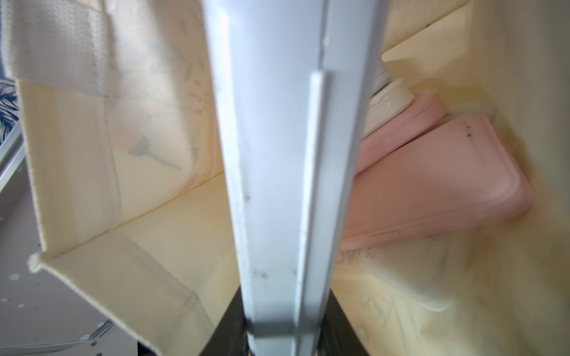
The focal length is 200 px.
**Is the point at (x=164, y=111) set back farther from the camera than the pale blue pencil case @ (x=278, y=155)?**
Yes

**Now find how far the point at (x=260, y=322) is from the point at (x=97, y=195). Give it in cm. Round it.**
11

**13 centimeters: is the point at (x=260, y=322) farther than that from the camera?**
No

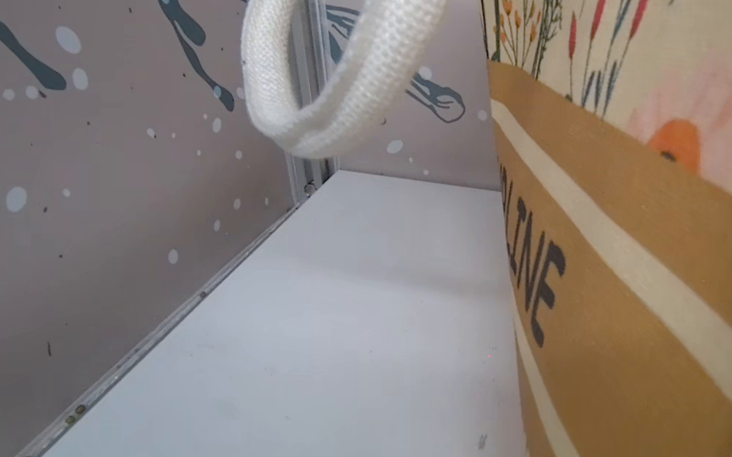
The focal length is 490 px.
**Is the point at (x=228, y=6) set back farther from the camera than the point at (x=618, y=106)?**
Yes

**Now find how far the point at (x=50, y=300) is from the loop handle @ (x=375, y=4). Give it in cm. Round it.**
32

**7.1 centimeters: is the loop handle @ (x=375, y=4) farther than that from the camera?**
Yes

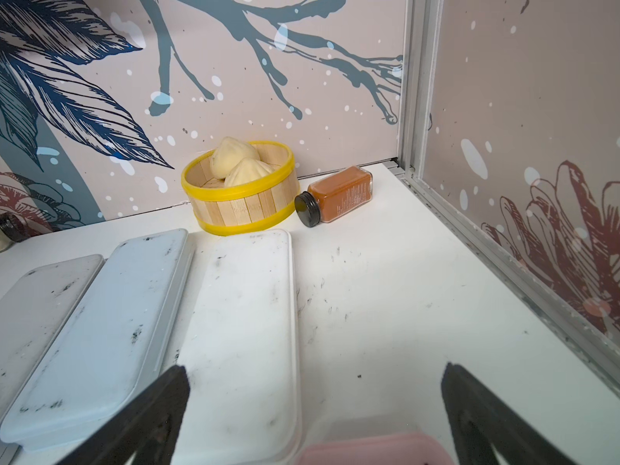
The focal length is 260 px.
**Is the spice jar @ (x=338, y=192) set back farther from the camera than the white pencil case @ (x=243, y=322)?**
Yes

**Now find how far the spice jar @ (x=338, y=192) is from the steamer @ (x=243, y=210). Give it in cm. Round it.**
12

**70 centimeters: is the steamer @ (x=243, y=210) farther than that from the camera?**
No

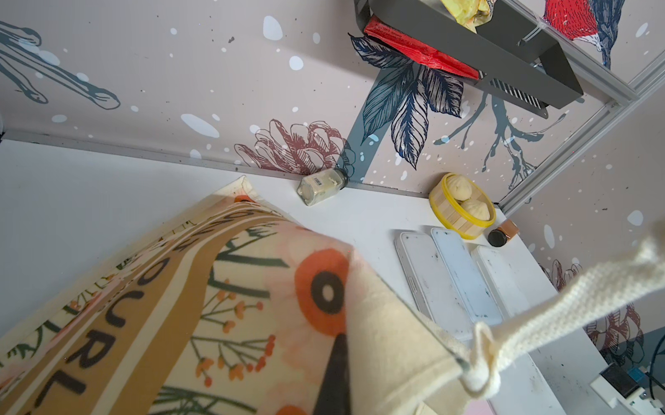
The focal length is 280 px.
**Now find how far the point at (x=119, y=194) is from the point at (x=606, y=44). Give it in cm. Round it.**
97

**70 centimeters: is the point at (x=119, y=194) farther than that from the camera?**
No

